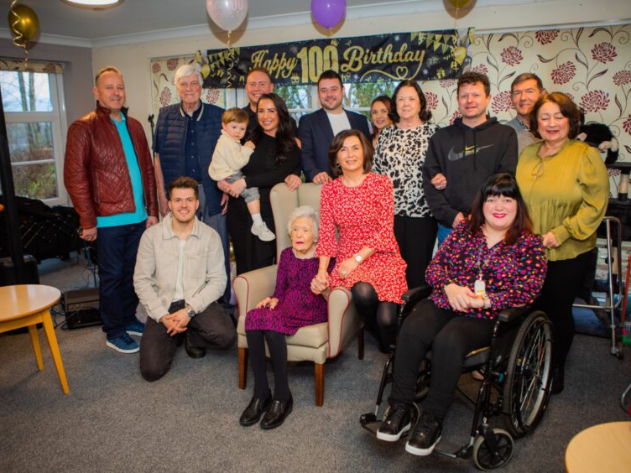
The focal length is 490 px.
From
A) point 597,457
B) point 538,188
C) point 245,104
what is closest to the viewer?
point 597,457

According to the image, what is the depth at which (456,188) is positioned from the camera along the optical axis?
2654 millimetres

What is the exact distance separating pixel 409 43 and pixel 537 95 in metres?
1.67

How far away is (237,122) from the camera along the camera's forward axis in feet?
10.4

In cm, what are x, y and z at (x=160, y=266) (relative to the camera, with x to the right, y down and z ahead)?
(-91, 18, 292)

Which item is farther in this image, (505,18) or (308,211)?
(505,18)

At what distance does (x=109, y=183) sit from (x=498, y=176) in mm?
2288

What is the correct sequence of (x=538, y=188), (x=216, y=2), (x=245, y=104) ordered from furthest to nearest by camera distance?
(x=245, y=104) → (x=216, y=2) → (x=538, y=188)

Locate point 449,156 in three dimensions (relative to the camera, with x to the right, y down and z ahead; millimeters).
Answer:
(721, -432, 2658)

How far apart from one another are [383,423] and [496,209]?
41.0 inches

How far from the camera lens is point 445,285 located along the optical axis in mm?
2270

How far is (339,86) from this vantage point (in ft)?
10.6

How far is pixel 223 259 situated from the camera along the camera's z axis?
300cm

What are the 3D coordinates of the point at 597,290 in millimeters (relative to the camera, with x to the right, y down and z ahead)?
(2190, 421, 3833)

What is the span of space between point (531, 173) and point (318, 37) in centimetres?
298

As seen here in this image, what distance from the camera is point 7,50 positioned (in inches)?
211

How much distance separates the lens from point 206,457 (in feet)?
7.06

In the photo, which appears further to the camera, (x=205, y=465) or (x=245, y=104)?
(x=245, y=104)

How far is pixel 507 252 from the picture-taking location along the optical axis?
216cm

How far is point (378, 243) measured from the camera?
2617mm

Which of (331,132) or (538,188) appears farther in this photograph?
(331,132)

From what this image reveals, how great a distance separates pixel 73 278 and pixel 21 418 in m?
2.59

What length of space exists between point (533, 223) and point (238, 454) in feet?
5.72
